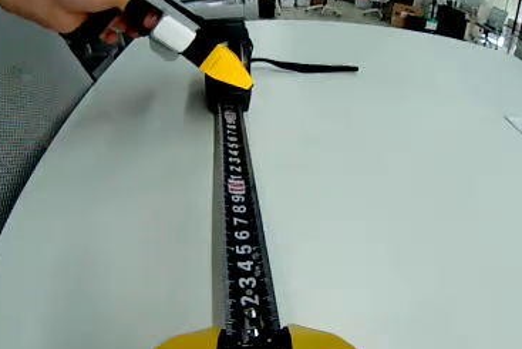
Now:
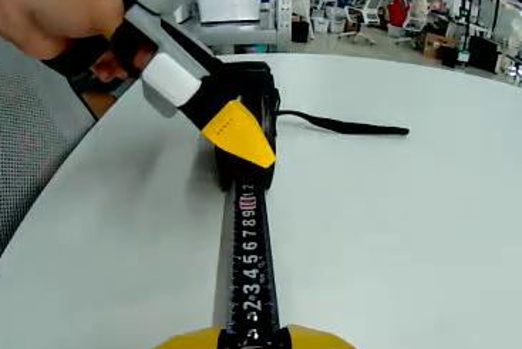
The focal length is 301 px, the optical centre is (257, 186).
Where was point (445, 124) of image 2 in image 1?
[396, 68]
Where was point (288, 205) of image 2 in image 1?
[263, 120]
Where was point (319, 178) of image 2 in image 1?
[287, 103]
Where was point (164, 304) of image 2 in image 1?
[174, 187]
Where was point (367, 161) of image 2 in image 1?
[326, 92]
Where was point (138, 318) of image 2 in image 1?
[155, 199]
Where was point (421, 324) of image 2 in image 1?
[376, 189]
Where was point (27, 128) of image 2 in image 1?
[37, 89]
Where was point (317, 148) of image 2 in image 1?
[285, 85]
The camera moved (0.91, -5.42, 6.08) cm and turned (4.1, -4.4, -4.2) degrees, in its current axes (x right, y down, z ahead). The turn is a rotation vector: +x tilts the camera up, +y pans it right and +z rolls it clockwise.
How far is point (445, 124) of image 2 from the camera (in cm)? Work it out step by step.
In image 1: (396, 68)
Lens distortion: too large to triangulate
Depth ≈ 33.4 cm
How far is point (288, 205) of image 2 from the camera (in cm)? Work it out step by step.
In image 1: (263, 120)
Lens distortion: small
Corrected for the turn = (263, 120) rotated by (-4.1, 4.4, 4.2) degrees = (290, 143)
Parallax in y = 143 - 205 = -62 px
Pixels from centre = 143 - 186 = -43 px
Depth = (focal length * move down - pixels from centre * move ahead) / parallax = (301 * (-5.42) - (-43) * 6.08) / (-62) = (-1631.42 - (-261.44)) / (-62) = -1369.98 / (-62) = 22.1 cm
